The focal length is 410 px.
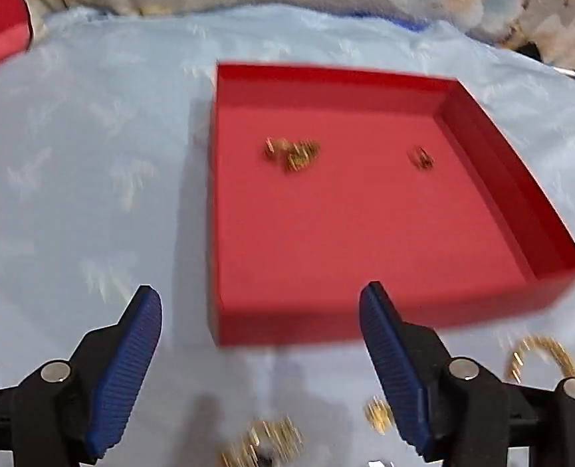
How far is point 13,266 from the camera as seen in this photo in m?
0.22

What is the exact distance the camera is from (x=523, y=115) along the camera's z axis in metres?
0.42

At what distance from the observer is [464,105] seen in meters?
0.36

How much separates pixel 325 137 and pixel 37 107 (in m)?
0.28

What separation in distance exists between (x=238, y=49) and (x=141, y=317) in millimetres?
386

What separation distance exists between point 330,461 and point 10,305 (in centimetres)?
20.2

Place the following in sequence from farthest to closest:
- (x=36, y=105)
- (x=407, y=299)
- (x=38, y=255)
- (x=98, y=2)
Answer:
(x=98, y=2)
(x=36, y=105)
(x=38, y=255)
(x=407, y=299)

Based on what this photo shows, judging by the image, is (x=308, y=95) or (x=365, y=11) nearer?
(x=308, y=95)

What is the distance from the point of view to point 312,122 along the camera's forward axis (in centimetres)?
36.7

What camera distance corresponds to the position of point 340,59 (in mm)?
419

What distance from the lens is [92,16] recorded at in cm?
45.8

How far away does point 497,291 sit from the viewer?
21.6 centimetres

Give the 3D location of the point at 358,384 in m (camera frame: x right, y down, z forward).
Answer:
(0.040, 0.085, 0.215)

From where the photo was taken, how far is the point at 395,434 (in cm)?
19.7

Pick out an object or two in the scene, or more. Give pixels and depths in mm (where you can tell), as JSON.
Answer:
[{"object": "small gold ring", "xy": [422, 157]}, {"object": "red tray", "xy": [510, 164], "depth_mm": 303}, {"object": "gold chain", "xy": [291, 152]}, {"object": "pale blue cloth", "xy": [5, 217], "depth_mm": 247}]

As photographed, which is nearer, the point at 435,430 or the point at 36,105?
the point at 435,430

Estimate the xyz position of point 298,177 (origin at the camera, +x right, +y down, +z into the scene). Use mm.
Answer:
(9, -43, 317)

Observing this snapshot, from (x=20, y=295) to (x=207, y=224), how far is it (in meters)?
0.13
